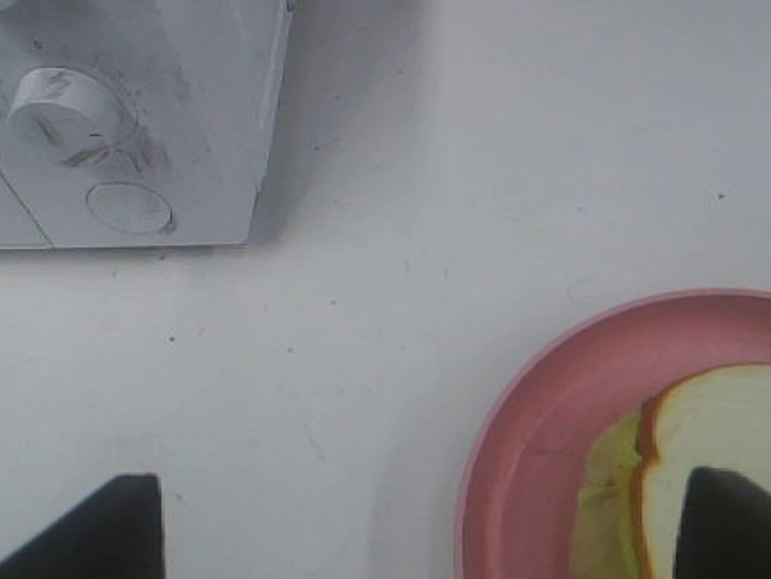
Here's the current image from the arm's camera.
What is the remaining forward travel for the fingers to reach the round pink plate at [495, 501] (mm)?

193 millimeters

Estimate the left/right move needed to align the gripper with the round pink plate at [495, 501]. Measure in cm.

3.3 centimeters right

